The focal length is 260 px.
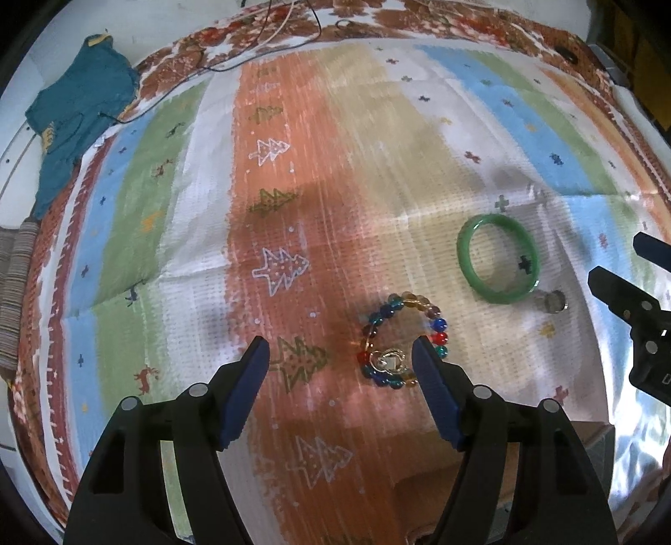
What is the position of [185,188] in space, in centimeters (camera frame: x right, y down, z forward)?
(-16.0, -9.2, 22.3)

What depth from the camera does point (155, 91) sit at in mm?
354

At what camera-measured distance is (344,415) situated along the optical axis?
146 mm

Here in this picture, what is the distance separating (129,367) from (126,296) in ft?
0.222

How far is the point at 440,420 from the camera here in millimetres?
76

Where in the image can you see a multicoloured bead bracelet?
(403, 340)

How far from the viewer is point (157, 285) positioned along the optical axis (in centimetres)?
18.3

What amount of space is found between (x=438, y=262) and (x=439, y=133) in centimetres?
14.5

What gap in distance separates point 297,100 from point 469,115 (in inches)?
8.13

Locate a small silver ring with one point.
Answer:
(552, 301)

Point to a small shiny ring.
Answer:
(388, 361)

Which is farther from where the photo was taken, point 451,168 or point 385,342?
point 451,168

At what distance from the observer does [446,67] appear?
283 mm

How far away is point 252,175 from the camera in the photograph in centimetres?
22.0

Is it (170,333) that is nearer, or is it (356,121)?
(170,333)

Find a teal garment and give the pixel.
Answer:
(76, 113)

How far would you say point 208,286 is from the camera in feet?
0.592

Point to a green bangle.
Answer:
(497, 262)

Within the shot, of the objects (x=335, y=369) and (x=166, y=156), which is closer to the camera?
(x=335, y=369)

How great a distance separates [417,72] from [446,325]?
0.348 meters

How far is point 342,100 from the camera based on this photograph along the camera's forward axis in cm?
25.1

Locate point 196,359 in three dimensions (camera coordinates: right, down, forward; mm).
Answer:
(-105, 60, 161)
